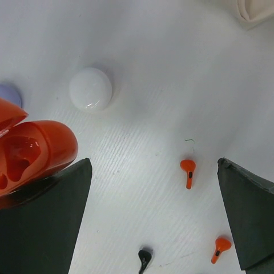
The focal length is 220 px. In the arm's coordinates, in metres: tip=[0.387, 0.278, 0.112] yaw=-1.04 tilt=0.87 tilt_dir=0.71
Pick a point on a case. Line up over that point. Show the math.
Case: at (20, 154)
Going straight down, the gripper lands at: (173, 149)
Gap right in the picture ≈ -0.039 m
Gap up in the picture ≈ 0.013 m (measured in the arm's xy plane; from this camera angle, the point appears below the landing spot)
Picture right, in the arm's axes = (cos(yaw), sin(yaw)) = (cos(-1.04), sin(-1.04)) = (0.506, -0.862)
Picture up, in the arm's axes = (-sin(yaw), cos(yaw)) = (0.862, 0.506)
Move = gap right · picture right + gap up · picture up = -0.039 · (0.506, -0.862) + 0.013 · (0.862, 0.506) = (-0.009, 0.040) m
Goal = tip + move = (0.387, 0.278) + (-0.009, 0.040) = (0.378, 0.318) m
Length of the move = √((-0.009)² + 0.040²) = 0.041 m
Lined up before moving (within 0.02 m)? 0.041 ≥ 0.02, so no
